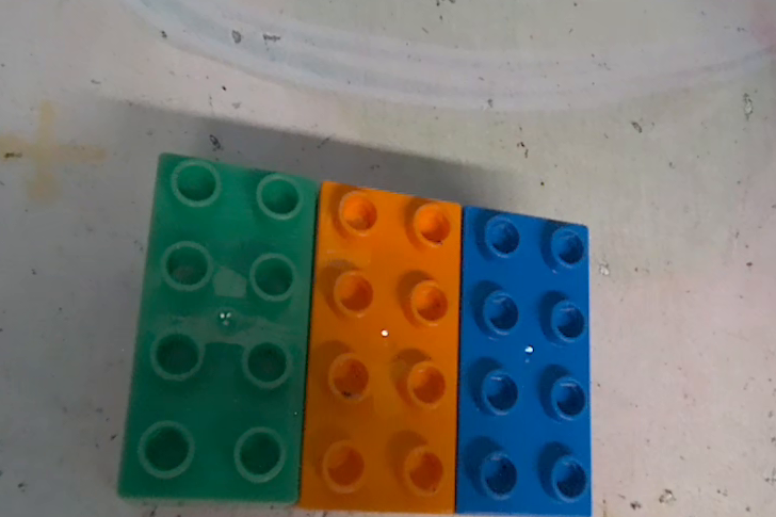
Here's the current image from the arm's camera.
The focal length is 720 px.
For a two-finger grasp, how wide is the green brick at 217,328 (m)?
Approx. 0.032 m
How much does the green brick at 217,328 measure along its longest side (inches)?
Approx. 2.5 in
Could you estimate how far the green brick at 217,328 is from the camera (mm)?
Approx. 140 mm
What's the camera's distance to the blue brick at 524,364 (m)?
Approx. 0.159 m
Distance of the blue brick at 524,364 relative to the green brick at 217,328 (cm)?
Approx. 6.5 cm
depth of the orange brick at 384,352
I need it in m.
Approx. 0.149 m
